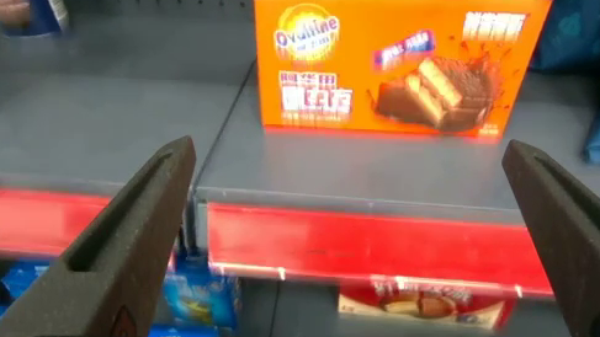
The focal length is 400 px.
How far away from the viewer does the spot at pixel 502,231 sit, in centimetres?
It's about 23.3 cm away.
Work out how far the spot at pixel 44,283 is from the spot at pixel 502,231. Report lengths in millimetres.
~230 mm
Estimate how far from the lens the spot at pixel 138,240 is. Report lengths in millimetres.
The depth is 87 mm.
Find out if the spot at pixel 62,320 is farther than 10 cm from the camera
no
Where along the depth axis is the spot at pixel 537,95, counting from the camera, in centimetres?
35.0 cm or so.
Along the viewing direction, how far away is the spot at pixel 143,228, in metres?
That's 0.090 m.
